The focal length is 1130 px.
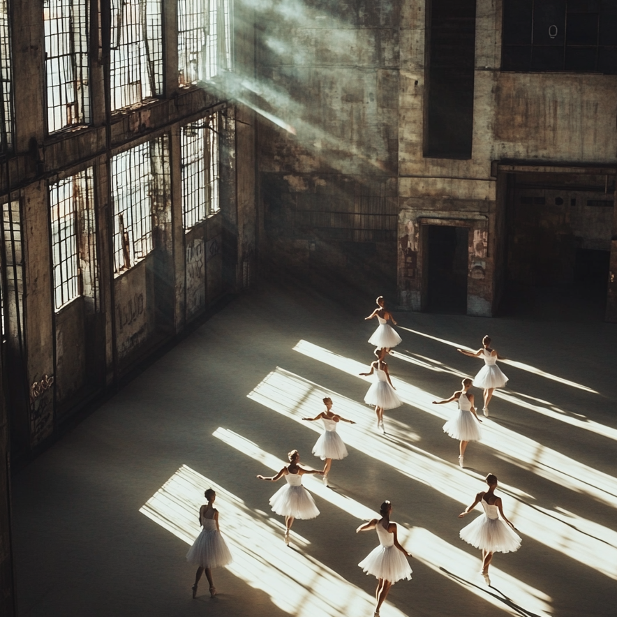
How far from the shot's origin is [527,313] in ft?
94.2

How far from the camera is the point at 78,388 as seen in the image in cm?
2208

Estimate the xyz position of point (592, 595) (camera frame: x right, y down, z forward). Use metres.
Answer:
(3.85, 3.87, 15.25)

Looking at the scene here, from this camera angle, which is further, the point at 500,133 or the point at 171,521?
the point at 500,133

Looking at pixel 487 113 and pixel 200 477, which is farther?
pixel 487 113

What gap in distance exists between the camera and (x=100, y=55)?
69.6 feet

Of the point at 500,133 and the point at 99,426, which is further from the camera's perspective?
the point at 500,133

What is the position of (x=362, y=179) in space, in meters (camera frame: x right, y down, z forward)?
(1.42, -3.39, 29.74)

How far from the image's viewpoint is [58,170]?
1970 centimetres

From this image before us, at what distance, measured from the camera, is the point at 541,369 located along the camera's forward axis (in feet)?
80.7

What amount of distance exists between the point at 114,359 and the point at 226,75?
9.48m

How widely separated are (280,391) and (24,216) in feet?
22.4

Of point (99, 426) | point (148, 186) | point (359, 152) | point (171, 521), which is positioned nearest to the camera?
point (171, 521)

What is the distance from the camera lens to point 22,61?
18485 millimetres

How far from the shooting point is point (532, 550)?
650 inches

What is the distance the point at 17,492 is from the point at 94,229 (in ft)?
18.3

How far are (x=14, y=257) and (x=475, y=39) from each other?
525 inches

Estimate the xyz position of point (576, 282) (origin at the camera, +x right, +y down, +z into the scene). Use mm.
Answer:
(7327, -716, 30997)

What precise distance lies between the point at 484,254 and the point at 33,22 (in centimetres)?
1306

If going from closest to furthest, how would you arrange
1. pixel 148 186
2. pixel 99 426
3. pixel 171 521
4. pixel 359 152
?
pixel 171 521
pixel 99 426
pixel 148 186
pixel 359 152

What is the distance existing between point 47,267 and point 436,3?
45.9 feet

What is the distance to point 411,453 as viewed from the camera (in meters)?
20.1

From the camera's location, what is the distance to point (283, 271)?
102 ft
